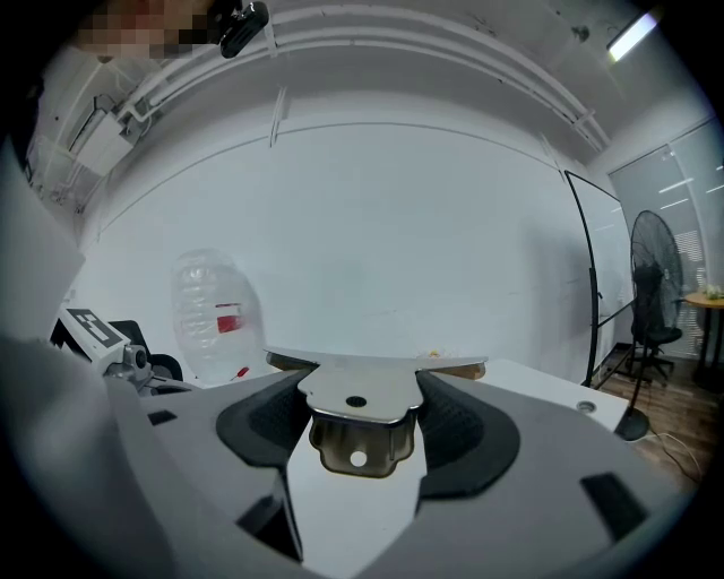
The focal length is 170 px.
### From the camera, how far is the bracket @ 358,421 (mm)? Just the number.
57

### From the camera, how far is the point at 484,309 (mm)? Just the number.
759

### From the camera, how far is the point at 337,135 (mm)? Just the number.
796

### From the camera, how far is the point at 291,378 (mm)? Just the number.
77

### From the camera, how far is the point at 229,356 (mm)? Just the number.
513

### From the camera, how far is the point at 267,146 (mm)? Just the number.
771

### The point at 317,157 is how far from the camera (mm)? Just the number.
777

